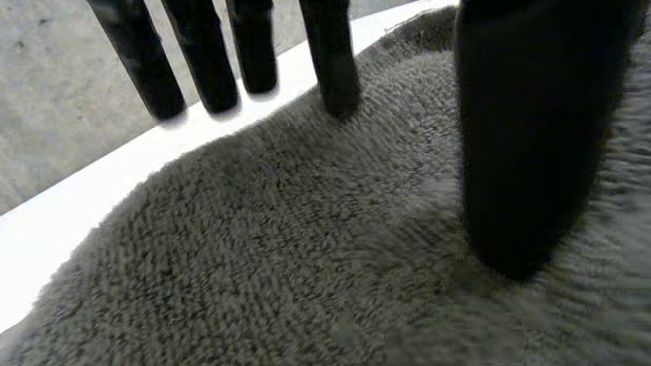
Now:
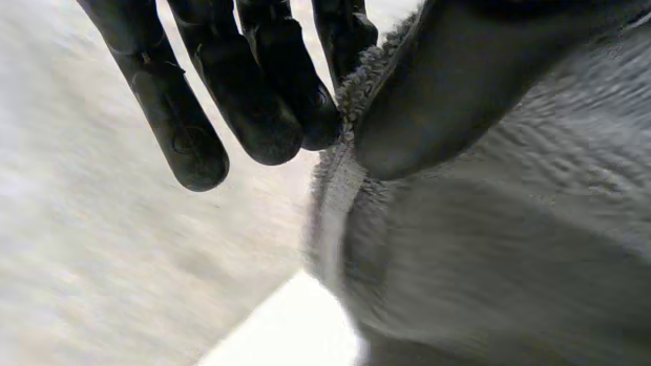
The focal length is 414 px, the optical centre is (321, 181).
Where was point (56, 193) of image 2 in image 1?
out of view
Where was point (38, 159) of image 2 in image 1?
out of view
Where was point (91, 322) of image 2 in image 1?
out of view
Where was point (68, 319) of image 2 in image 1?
out of view
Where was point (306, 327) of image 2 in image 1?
[111, 191]
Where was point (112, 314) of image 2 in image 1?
out of view
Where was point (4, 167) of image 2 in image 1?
out of view
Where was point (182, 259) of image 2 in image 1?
out of view
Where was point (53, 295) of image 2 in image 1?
out of view
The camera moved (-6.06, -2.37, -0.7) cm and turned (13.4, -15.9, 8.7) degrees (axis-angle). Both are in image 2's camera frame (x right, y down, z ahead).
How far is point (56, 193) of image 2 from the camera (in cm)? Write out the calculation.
In image 1: out of view, so can't triangulate
Estimated depth ≈ 46.5 cm
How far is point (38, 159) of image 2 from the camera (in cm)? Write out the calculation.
In image 1: out of view, so can't triangulate
Estimated depth ≈ 46.5 cm
